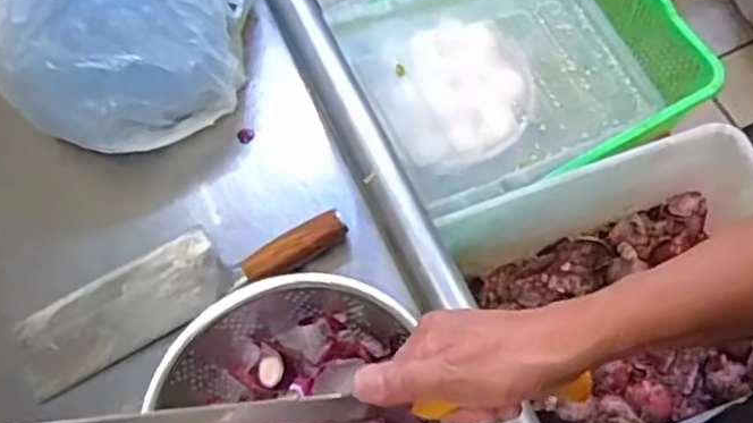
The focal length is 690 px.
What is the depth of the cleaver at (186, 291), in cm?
63.9
